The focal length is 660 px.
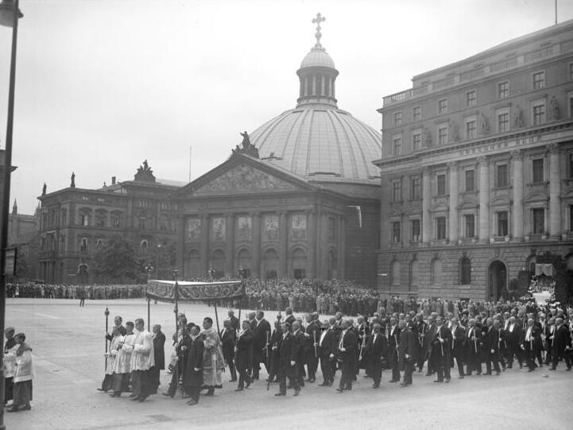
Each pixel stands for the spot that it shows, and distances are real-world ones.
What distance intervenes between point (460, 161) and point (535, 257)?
1073 centimetres

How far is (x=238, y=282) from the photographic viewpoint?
817 inches

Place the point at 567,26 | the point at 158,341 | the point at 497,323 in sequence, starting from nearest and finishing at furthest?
1. the point at 158,341
2. the point at 497,323
3. the point at 567,26

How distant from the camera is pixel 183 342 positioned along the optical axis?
53.9ft

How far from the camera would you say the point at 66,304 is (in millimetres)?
53705

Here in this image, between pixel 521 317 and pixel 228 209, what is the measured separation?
51.1 metres

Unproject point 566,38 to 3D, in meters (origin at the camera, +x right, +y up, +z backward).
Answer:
(19.73, 12.44, -46.30)

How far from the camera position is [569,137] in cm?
4655

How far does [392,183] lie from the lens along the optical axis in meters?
63.4

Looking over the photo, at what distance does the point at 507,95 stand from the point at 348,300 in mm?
20651

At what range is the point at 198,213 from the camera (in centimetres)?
7658

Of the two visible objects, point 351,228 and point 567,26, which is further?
point 351,228

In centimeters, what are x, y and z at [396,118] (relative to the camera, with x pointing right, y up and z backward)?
(1041, 913, -6226)

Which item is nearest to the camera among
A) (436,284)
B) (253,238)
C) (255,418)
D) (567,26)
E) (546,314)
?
(255,418)

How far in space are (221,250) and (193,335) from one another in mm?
59184

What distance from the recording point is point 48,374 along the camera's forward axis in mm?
18456

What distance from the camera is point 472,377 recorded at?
20.4 m

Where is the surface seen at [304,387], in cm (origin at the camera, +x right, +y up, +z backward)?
(50, -476, -1810)

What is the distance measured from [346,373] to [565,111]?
36.2 meters

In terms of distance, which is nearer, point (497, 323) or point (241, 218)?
point (497, 323)

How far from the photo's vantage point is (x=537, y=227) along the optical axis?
49612 millimetres

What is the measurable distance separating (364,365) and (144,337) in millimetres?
6511

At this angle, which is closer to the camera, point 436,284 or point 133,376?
point 133,376
